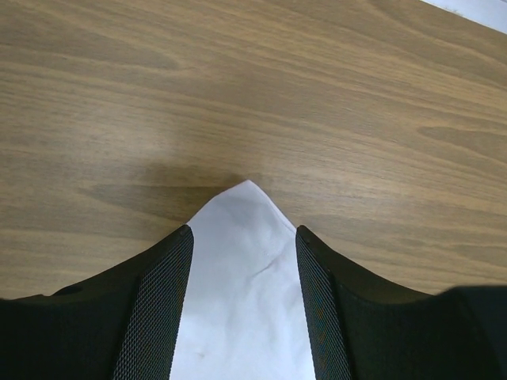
The distance from the gripper fingertips to the white cloth at (243, 330) is what? Round it.

Around 8 cm, I'd say.

